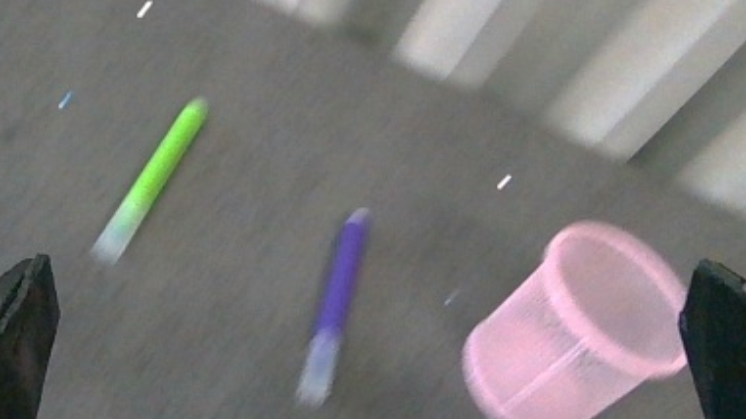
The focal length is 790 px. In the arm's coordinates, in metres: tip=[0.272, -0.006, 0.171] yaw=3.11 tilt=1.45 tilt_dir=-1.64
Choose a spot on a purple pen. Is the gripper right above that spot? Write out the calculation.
Purple pen: at (339, 290)
Where the gripper would land: below the image
Gap right in the image ≈ 0.111 m
Gap up in the image ≈ 0.233 m
Image right, in the arm's axes = (cos(yaw), sin(yaw)) = (cos(3.11), sin(3.11)) = (-1.000, 0.032)
Image up, in the arm's axes = (-sin(yaw), cos(yaw)) = (-0.032, -1.000)
Move = gap right · image right + gap up · image up = 0.111 · (-1.000, 0.032) + 0.233 · (-0.032, -1.000) = (-0.118, -0.229) m
Goal = tip + move = (0.272, -0.006) + (-0.118, -0.229) = (0.154, -0.235) m
Distance to move = √((-0.118)² + (-0.229)²) = 0.258 m
Lined up (within 0.02 m)? 0.258 ≥ 0.02, so no
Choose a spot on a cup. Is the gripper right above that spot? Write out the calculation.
Cup: at (582, 331)
Where the gripper would land: below the image
Gap right in the image ≈ 0.197 m
Gap up in the image ≈ 0.166 m
Image right, in the arm's axes = (cos(yaw), sin(yaw)) = (cos(3.11), sin(3.11)) = (-1.000, 0.032)
Image up, in the arm's axes = (-sin(yaw), cos(yaw)) = (-0.032, -1.000)
Move = gap right · image right + gap up · image up = 0.197 · (-1.000, 0.032) + 0.166 · (-0.032, -1.000) = (-0.202, -0.160) m
Goal = tip + move = (0.272, -0.006) + (-0.202, -0.160) = (0.070, -0.166) m
Distance to move = √((-0.202)² + (-0.160)²) = 0.258 m
Lined up (within 0.02 m)? 0.258 ≥ 0.02, so no
